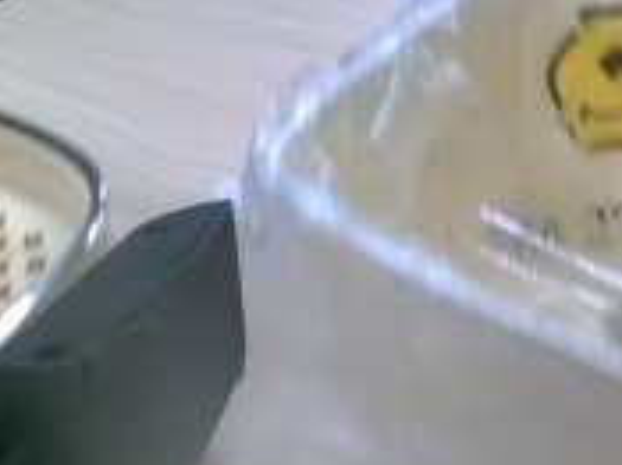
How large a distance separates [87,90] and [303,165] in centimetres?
34.0

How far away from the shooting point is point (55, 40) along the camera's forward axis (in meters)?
0.585

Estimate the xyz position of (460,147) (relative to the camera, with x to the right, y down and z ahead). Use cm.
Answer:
(5.8, -3.3, 29.2)

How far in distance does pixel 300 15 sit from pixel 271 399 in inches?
13.12

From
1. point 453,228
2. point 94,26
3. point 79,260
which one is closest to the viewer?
point 79,260

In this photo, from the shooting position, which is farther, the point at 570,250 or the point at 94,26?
the point at 94,26

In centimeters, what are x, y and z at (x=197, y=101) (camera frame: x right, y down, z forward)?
(-6.8, -8.2, 49.8)

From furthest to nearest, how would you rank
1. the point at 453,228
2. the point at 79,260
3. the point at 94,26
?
the point at 94,26, the point at 453,228, the point at 79,260

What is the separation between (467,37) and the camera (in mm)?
266

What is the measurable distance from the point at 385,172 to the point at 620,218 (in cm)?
11.8

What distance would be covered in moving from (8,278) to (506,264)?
0.608 feet

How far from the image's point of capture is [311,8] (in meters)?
0.563

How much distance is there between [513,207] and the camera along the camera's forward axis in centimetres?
32.9

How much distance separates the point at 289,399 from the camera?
30.6cm

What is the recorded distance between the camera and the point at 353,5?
556mm

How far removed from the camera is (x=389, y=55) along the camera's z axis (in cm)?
23.8

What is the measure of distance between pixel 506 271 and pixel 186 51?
31.3cm

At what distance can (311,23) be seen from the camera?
549 millimetres

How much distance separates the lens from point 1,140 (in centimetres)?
27.2

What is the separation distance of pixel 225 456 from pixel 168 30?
1.166 feet

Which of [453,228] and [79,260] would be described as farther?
[453,228]

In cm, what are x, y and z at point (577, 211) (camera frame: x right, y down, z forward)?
(11.6, -0.9, 32.3)
